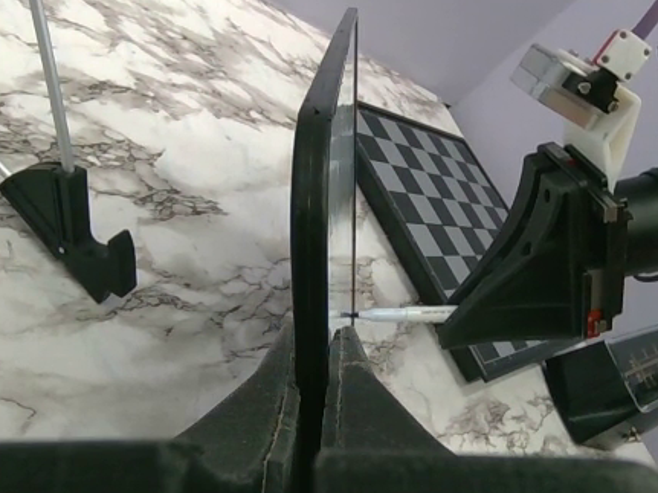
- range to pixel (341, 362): 115 mm.
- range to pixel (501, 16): 859 mm.
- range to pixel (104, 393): 270 mm.
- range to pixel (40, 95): 351 mm.
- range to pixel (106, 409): 266 mm.
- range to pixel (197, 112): 454 mm.
